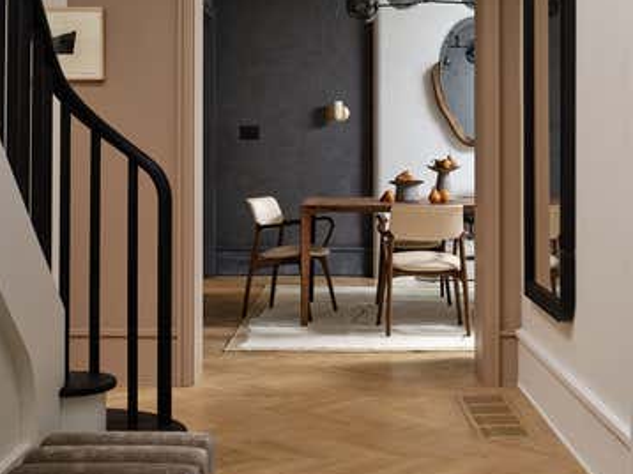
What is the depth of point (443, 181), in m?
8.648
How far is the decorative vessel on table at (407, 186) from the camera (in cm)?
840.6
